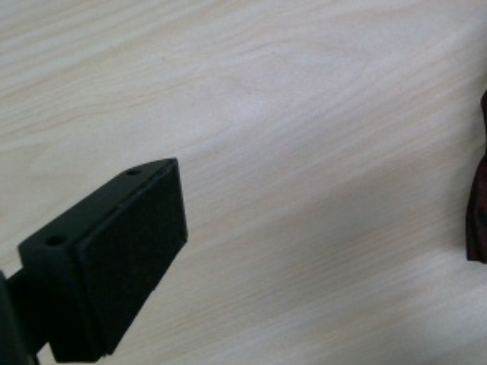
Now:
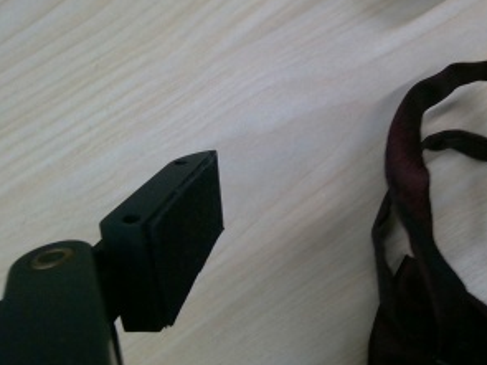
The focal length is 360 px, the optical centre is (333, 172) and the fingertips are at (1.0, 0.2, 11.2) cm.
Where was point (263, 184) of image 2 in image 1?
[384, 52]
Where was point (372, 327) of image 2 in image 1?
[473, 181]
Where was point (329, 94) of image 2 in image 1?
out of view
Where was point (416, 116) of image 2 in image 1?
out of view
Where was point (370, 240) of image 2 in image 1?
[476, 111]
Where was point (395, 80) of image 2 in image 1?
out of view
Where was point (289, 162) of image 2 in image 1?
[410, 37]
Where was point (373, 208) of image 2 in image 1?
[482, 85]
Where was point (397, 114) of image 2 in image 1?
out of view
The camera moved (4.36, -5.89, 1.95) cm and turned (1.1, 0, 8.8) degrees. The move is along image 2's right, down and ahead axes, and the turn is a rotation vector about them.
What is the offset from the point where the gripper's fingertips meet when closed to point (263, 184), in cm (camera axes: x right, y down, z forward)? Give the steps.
Match in image 1: (384, 52)
Lens distortion: small
Corrected for the turn = (384, 52) rotated by (-1.1, 0, -8.8) degrees = (365, 53)
Shift in y = 53 - 184 = -131 px
Pixels from centre = 53 - 172 = -119 px
Depth = (focal length * move down - pixels from centre * move ahead) / shift = (360 * (-5.89) - (-119) * 1.95) / (-131) = (-2120.4 - (-232.05)) / (-131) = -1888.35 / (-131) = 14.4 cm
Right of the camera = (x - centre x) * depth / focal length = (263 - 333) * 14.4 / 360 = -2.8 cm
Down from the camera = (y - centre y) * depth / focal length = (184 - 172) * 14.4 / 360 = 0.5 cm
Offset = (right, down, depth) - fingertips = (-2.8, 0.5, 14.4) - (1.0, 0.2, 11.2) = (-3.8, 0.3, 3.2) cm
Would the fingertips close on that exact spot? no
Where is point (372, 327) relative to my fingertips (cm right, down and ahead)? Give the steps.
Match in image 1: (473, 181)
Lens distortion: small
Corrected for the turn = (473, 181) rotated by (-1.1, 0, -8.8) degrees = (473, 166)
Shift in y = 166 - 327 = -161 px
Pixels from centre = 166 - 172 = -6 px
Depth = (focal length * move down - pixels from centre * move ahead) / shift = (360 * (-5.89) - (-6) * 1.95) / (-161) = (-2120.4 - (-11.7)) / (-161) = -2108.7 / (-161) = 13.1 cm
Right of the camera = (x - centre x) * depth / focal length = (372 - 333) * 13.1 / 360 = 1.4 cm
Down from the camera = (y - centre y) * depth / focal length = (327 - 172) * 13.1 / 360 = 5.6 cm
Offset = (right, down, depth) - fingertips = (1.4, 5.6, 13.1) - (1.0, 0.2, 11.2) = (0.4, 5.4, 1.9) cm
Would the fingertips close on that exact spot? no
